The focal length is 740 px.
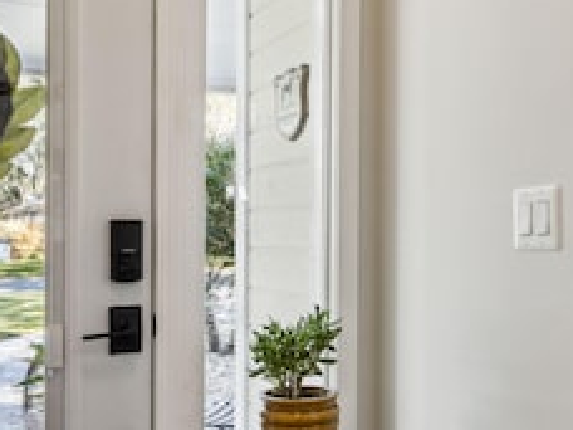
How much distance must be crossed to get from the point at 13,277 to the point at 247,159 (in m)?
0.73

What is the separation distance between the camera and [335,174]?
200 centimetres

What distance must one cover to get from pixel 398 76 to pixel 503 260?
640 mm

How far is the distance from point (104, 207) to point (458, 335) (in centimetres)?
88

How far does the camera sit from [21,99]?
1702 mm

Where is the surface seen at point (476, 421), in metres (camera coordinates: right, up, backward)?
(0.44, -0.48, -1.66)

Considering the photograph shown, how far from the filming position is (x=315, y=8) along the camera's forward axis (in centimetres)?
208

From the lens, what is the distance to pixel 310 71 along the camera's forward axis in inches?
83.8

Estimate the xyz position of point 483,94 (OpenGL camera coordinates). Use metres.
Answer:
(0.45, 0.27, -1.66)

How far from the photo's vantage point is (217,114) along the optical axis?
1.96m

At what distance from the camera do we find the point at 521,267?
1.53 metres

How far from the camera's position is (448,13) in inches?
70.4

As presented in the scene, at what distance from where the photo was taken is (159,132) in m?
1.78

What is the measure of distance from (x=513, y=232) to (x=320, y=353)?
2.12 ft

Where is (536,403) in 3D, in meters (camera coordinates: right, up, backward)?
(0.52, -0.39, -1.48)

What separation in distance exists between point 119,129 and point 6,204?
296mm

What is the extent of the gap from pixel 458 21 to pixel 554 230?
593 millimetres

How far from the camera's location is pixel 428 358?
185 cm
